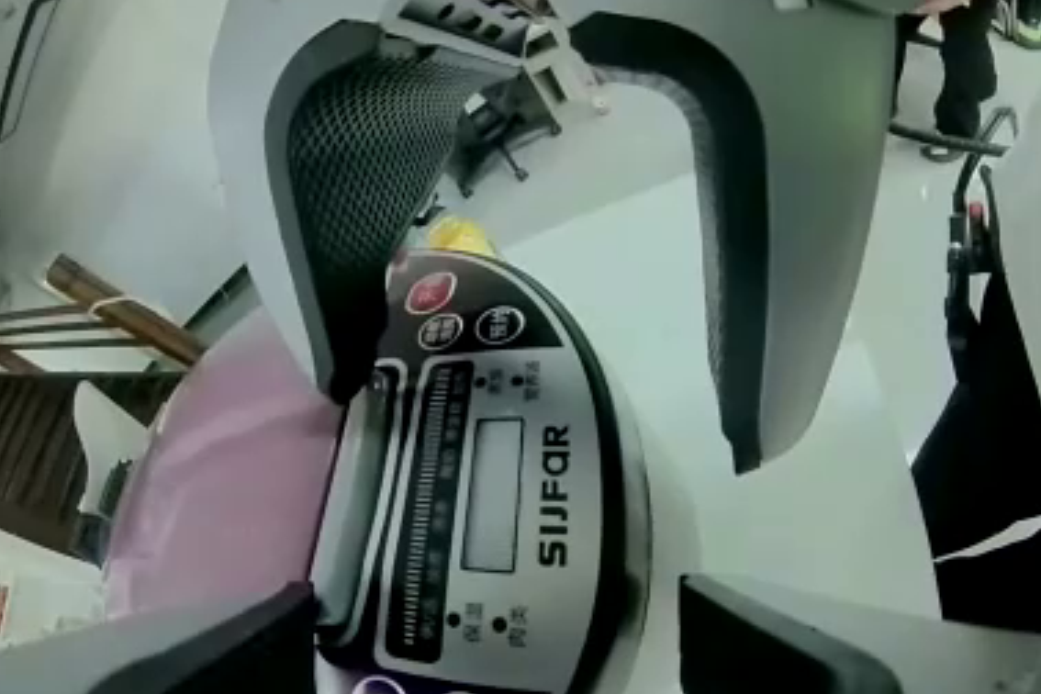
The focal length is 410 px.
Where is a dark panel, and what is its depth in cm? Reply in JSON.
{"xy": [488, 513], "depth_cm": 9.9}
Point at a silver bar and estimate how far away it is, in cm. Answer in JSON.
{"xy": [345, 532], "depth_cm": 10.6}
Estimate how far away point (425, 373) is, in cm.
12.8
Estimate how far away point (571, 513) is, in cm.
9.5
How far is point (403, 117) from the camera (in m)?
0.111
